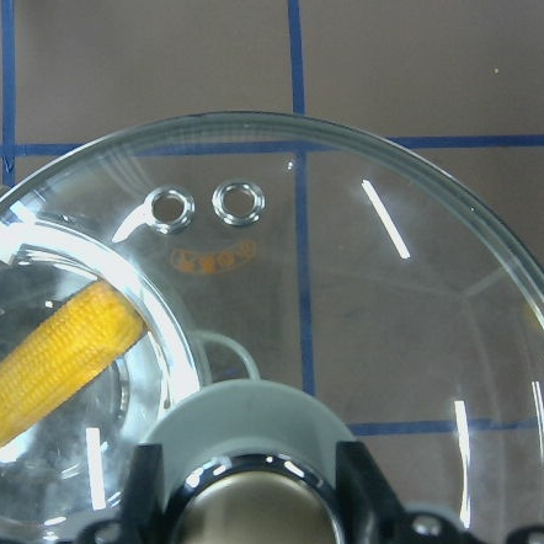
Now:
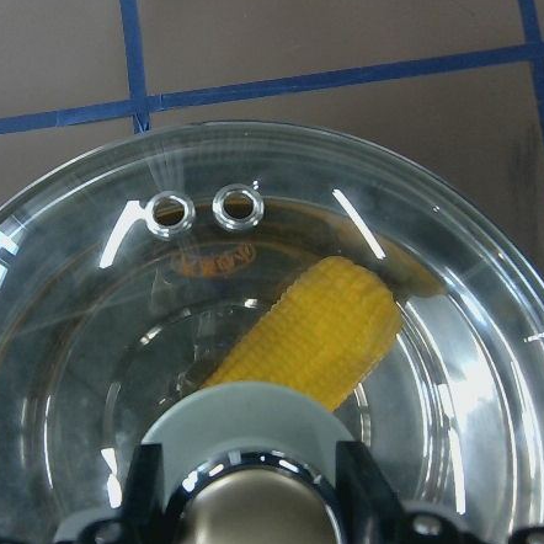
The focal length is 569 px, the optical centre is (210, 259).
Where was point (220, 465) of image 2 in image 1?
moved
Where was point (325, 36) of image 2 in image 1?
[149, 115]
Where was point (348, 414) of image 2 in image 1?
[111, 385]
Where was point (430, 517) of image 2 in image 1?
on the gripper
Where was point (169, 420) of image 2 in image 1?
moved
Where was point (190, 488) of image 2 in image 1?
moved
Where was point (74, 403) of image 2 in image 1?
out of view
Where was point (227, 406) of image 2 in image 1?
moved
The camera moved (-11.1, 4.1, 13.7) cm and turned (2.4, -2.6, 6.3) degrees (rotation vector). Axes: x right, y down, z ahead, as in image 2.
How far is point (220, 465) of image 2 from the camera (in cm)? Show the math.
Same point in image 1: it moved, so can't triangulate
Depth by eye ~ 13.7 cm
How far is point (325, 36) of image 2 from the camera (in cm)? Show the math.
Same point in image 1: (149, 115)
Lens distortion: small
Without the rotation = (149, 115) rotated by (-2.4, 2.6, -6.3) degrees = (162, 147)
Disparity in x = 162 - 325 = -163 px
Pixels from centre = 162 - 210 = -48 px
Depth = (focal length * move right - pixels from centre * move ahead) / disparity = (569 * (-11.1) - (-48) * 13.7) / (-163) = (-6315.9 - (-657.6)) / (-163) = -5658.3 / (-163) = 34.7 cm
